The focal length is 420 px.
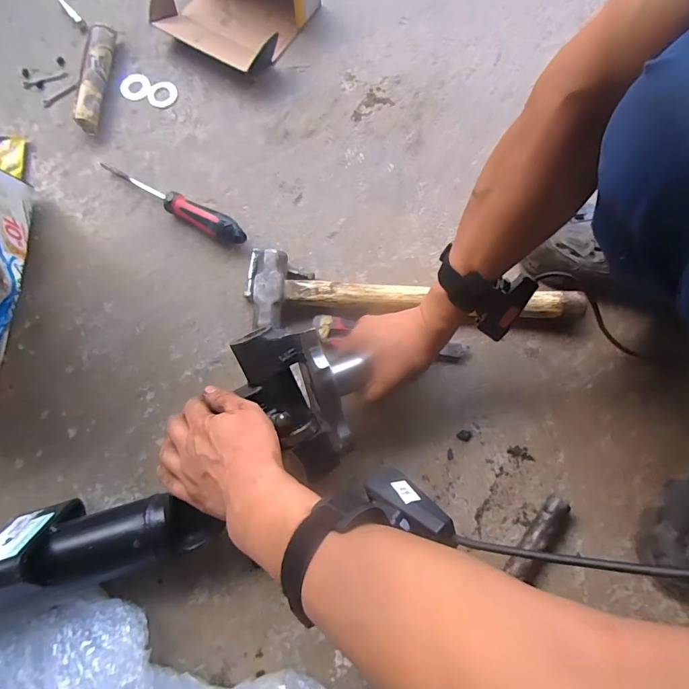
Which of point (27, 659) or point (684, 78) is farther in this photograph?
point (27, 659)

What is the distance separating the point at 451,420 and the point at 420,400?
44mm

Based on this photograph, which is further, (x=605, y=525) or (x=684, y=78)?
(x=605, y=525)

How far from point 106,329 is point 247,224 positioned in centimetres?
22.6

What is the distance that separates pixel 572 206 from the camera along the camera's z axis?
1.119 feet

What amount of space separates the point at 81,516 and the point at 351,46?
0.700 m

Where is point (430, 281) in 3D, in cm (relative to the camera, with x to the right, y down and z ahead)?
(11.0, -8.0, 53.8)

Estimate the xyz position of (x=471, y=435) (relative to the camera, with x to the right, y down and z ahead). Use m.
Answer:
(0.151, 0.109, 0.502)

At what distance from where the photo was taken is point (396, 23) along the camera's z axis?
0.628 metres

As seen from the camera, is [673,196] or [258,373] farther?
[258,373]

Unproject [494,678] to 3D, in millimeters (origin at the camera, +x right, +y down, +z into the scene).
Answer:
(59, 131, 166)

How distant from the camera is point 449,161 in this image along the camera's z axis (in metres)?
0.576

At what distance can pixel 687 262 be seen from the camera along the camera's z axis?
0.221 metres

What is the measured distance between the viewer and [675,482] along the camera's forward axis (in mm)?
462

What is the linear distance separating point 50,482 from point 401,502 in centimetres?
44.6

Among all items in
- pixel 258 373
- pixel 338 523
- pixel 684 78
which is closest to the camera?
pixel 684 78

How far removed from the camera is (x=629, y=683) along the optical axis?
14.9 cm

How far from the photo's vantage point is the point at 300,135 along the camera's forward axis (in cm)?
59.0

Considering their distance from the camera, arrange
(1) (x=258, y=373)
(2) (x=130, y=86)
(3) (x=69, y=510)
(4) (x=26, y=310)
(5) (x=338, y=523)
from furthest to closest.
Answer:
(2) (x=130, y=86), (4) (x=26, y=310), (3) (x=69, y=510), (1) (x=258, y=373), (5) (x=338, y=523)

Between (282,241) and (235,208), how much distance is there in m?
0.081

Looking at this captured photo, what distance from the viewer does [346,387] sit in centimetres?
44.4

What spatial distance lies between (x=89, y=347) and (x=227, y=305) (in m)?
0.181

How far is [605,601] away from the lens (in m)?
0.460
